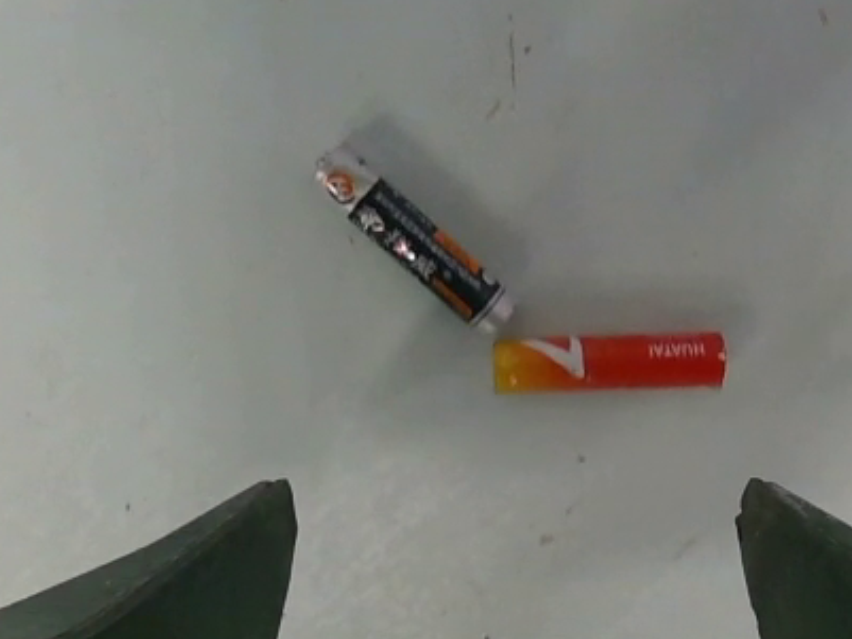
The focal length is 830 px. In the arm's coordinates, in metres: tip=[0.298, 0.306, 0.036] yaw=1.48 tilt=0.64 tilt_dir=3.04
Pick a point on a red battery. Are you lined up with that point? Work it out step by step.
Red battery: pixel (608, 361)
Going straight down, the gripper lands at: (515, 462)
Offset right in the image: about 0.017 m
Offset up in the image: about 0.023 m
Image right, in the arm's axes = (cos(yaw), sin(yaw)) = (cos(1.48), sin(1.48)) = (0.091, 0.996)
Image up, in the arm's axes = (-sin(yaw), cos(yaw)) = (-0.996, 0.091)
Move = offset right * image right + offset up * image up = 0.017 * (0.091, 0.996) + 0.023 * (-0.996, 0.091) = (-0.021, 0.019) m
Goal = tip + move = (0.298, 0.306) + (-0.021, 0.019) = (0.277, 0.325) m
Length of the move = sqrt((-0.021)^2 + 0.019^2) = 0.028 m
Lined up (within 0.02 m)? 0.028 >= 0.02, so no
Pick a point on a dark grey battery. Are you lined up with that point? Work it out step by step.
Dark grey battery: pixel (411, 240)
Going straight down, the gripper lands at: (515, 462)
Offset right in the image: about -0.018 m
Offset up in the image: about 0.045 m
Image right, in the arm's axes = (cos(yaw), sin(yaw)) = (cos(1.48), sin(1.48)) = (0.091, 0.996)
Image up, in the arm's axes = (-sin(yaw), cos(yaw)) = (-0.996, 0.091)
Move = offset right * image right + offset up * image up = -0.018 * (0.091, 0.996) + 0.045 * (-0.996, 0.091) = (-0.046, -0.014) m
Goal = tip + move = (0.298, 0.306) + (-0.046, -0.014) = (0.252, 0.292) m
Length of the move = sqrt((-0.046)^2 + (-0.014)^2) = 0.048 m
Lined up (within 0.02 m)? 0.048 >= 0.02, so no
